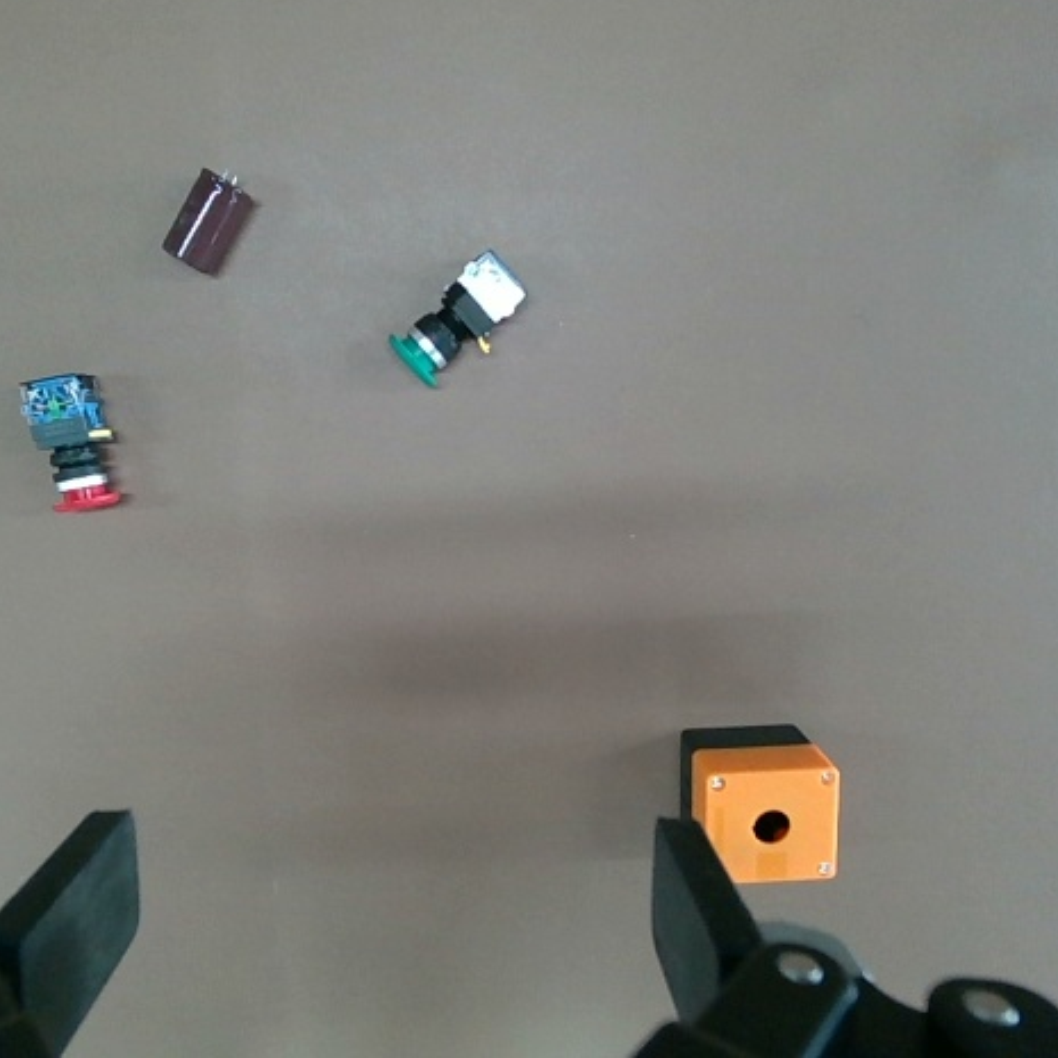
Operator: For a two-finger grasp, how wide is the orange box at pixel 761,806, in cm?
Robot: About 8.5 cm
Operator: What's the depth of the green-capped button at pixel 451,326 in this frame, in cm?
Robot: About 49.6 cm
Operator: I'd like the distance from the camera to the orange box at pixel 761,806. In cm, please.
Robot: About 51.0 cm
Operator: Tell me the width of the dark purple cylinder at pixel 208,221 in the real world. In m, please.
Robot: About 0.034 m
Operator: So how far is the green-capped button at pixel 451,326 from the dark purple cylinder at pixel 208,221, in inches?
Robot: About 5.8 in
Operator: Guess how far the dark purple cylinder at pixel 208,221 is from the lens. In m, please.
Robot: About 0.489 m
